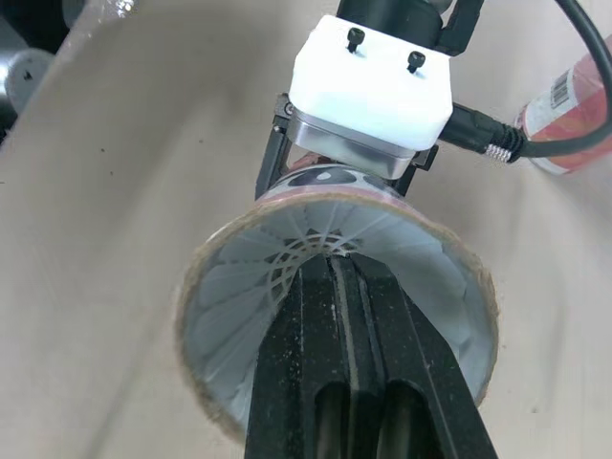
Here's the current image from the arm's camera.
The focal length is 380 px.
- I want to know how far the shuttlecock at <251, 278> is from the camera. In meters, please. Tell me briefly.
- About 0.10 metres.
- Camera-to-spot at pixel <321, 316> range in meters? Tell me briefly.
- It's roughly 0.07 metres from the lens.
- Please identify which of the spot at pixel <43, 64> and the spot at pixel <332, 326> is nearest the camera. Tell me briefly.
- the spot at pixel <332, 326>
